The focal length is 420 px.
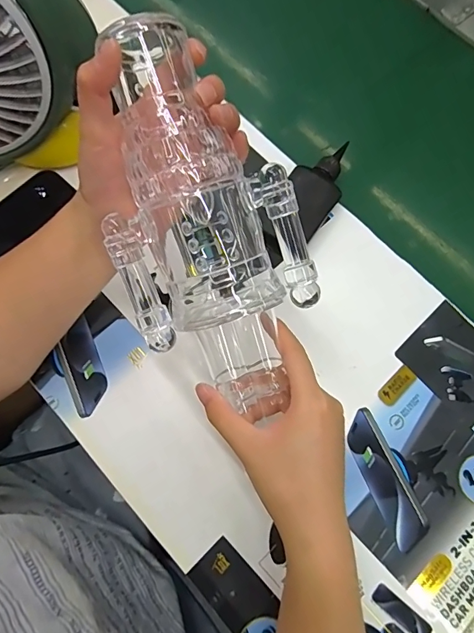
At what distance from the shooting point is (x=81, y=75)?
0.772 feet

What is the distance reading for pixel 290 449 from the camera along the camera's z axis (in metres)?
0.259

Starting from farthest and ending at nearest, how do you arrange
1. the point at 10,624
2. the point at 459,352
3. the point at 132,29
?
the point at 459,352, the point at 10,624, the point at 132,29

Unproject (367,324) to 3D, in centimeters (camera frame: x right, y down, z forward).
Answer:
(12.5, 0.8, 39.5)

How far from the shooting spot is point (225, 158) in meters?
0.254

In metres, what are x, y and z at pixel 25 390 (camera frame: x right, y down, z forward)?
(-0.270, 0.095, 0.557)

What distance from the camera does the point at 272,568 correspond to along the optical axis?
336mm

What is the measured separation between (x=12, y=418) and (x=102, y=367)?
250mm

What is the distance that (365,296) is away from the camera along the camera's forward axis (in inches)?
15.90

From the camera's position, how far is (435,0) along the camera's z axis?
1.692ft

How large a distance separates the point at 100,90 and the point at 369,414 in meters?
0.319

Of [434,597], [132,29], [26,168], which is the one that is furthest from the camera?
[26,168]

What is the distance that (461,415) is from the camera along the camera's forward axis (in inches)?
14.57

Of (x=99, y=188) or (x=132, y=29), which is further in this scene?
(x=99, y=188)

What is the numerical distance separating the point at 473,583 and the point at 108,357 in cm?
36.2

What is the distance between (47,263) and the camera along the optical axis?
1.064 ft

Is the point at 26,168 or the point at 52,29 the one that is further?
the point at 26,168

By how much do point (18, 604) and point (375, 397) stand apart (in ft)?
0.977

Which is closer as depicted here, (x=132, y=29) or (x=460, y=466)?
(x=132, y=29)

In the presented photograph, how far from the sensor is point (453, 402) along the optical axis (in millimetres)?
374

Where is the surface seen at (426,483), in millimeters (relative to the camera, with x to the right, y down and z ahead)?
(164, 145, 355)

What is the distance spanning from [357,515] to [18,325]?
314 millimetres

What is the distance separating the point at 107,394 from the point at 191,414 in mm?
76
